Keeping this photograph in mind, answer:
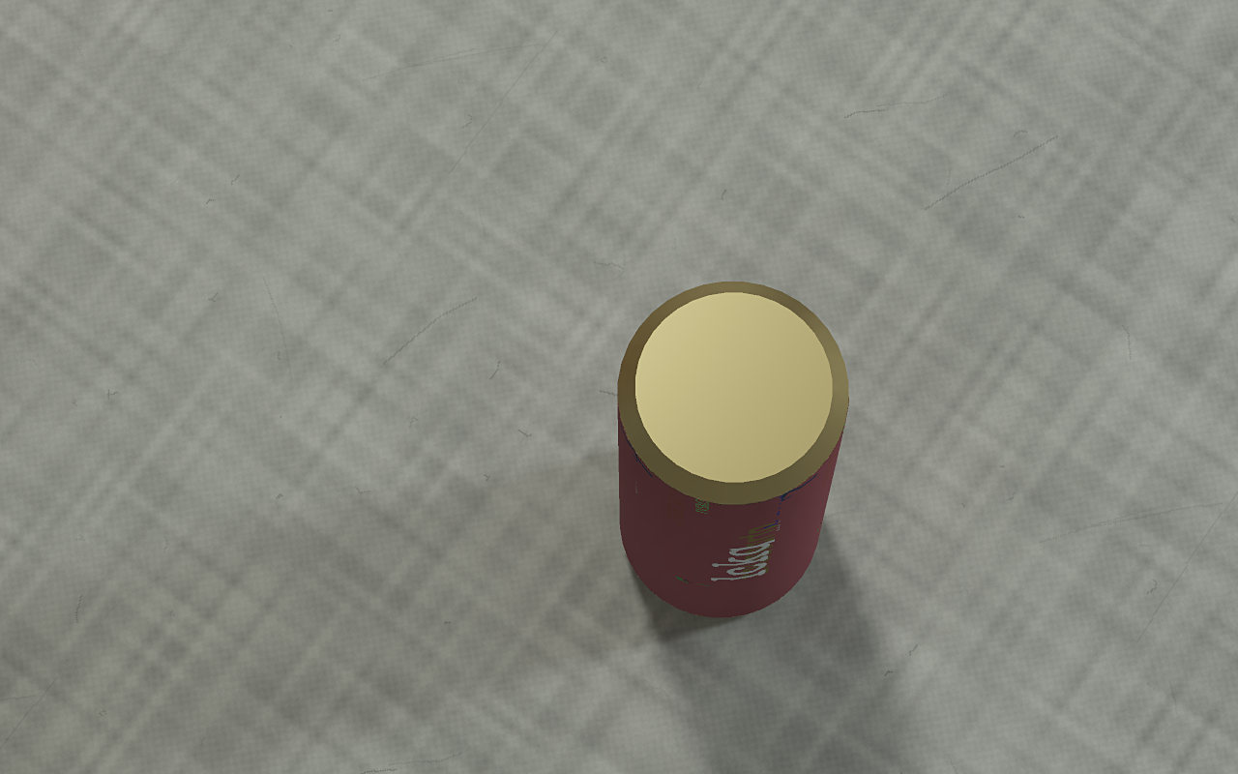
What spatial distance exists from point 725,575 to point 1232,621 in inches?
5.77

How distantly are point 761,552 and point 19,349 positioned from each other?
224mm

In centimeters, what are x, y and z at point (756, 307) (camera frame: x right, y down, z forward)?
(3.2, -1.8, 76.1)

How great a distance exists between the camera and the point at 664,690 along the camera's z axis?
87.2 centimetres

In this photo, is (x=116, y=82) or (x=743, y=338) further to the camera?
(x=116, y=82)

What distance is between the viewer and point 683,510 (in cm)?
76.8

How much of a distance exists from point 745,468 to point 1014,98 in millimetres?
210

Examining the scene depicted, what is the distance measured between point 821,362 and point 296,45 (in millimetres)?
232

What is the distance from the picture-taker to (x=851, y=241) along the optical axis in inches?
35.66

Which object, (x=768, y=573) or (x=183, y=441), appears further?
(x=183, y=441)

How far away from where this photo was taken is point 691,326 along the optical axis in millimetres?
759

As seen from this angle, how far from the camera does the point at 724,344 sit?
758 mm

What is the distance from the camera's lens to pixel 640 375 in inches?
29.77

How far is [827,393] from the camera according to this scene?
755 millimetres

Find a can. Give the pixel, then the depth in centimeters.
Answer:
(727, 445), 75.2 centimeters

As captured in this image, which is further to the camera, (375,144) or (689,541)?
(375,144)

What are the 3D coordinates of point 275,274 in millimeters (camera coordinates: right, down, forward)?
(-94, -31, 904)

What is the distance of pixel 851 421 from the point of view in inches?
35.12
